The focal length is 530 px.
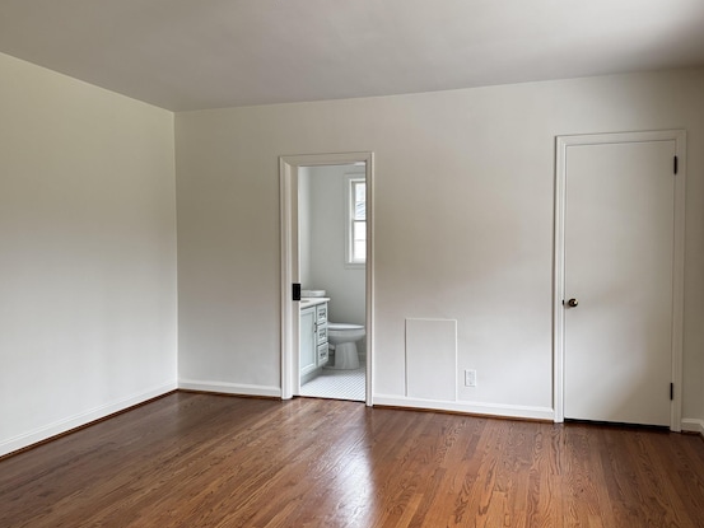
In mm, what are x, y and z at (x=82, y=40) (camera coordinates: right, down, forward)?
(-1559, -1294, 3129)

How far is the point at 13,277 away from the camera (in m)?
3.40

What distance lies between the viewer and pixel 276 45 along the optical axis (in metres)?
3.19

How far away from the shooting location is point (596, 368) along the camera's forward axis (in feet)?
12.4

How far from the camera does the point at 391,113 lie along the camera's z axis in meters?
4.24

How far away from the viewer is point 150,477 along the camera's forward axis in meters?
3.03

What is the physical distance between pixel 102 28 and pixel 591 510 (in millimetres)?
3585

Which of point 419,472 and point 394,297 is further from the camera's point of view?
point 394,297

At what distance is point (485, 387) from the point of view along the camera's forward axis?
13.3 ft

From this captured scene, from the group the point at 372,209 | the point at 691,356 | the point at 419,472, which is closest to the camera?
the point at 419,472

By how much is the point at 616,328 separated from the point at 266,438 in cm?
257

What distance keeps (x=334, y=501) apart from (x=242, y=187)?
9.43 ft

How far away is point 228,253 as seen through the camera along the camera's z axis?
4.74 metres

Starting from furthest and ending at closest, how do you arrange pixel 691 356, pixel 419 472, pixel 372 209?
1. pixel 372 209
2. pixel 691 356
3. pixel 419 472

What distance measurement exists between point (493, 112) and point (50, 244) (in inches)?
129

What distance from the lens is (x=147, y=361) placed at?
15.0ft

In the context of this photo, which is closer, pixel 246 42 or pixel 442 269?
pixel 246 42

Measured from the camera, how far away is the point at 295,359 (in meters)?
4.65

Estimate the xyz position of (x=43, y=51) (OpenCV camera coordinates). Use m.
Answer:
(-1.88, -1.30, 3.31)

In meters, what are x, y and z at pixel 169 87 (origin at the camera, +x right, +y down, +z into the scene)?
(-1.36, -1.33, 4.04)

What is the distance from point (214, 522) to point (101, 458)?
3.98ft

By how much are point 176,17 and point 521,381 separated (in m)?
3.28

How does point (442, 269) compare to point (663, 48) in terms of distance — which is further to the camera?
point (442, 269)
